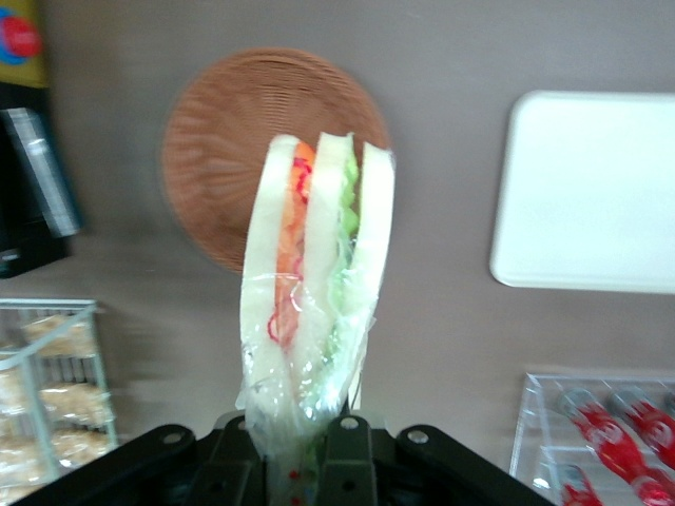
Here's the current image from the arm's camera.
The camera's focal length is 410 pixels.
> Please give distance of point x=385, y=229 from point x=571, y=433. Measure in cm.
Looks like 71.4 centimeters.
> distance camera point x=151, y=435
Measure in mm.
Approximately 108 millimeters.
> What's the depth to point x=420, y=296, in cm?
Around 62.1 centimeters.
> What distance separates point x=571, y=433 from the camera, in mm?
I'd say 683 millimeters.
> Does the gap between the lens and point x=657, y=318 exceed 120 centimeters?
no
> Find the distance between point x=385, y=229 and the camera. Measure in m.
0.155 meters.
